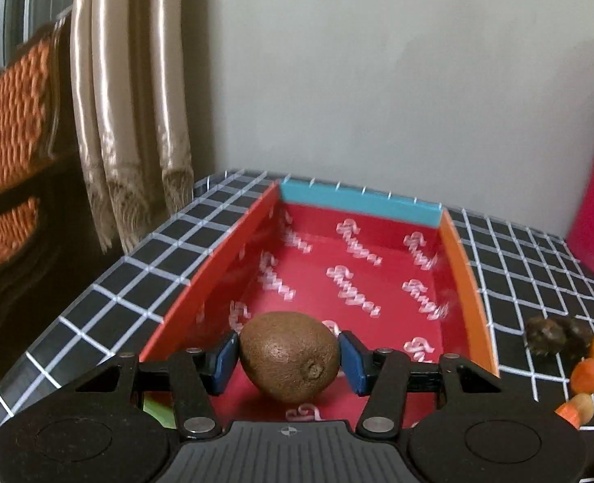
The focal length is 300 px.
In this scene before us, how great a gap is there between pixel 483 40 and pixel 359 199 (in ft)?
1.09

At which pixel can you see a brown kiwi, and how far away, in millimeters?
[289,357], 119 millimeters

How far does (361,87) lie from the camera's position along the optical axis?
0.41 metres

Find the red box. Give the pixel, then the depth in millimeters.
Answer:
[468,290], 175 millimeters

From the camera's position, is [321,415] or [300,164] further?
[300,164]

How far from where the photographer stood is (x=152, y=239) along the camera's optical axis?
0.30 m

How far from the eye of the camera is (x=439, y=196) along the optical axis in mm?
446

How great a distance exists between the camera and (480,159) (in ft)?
1.29

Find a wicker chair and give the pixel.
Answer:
(4, 124)

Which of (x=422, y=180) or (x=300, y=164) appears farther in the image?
(x=300, y=164)

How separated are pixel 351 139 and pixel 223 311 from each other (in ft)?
1.17

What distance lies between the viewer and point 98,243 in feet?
1.81

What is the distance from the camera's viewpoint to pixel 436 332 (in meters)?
0.21

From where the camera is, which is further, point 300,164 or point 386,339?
point 300,164

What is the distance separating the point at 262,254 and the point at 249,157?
1.021 ft

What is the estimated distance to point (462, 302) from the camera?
18.0 centimetres

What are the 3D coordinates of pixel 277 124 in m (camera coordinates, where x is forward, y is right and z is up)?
(0.484, -0.031, 0.197)

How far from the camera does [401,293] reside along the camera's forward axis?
24.6cm

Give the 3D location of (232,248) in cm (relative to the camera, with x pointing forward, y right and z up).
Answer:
(21.0, -4.5, -0.5)

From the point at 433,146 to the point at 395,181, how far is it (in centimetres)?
8.5
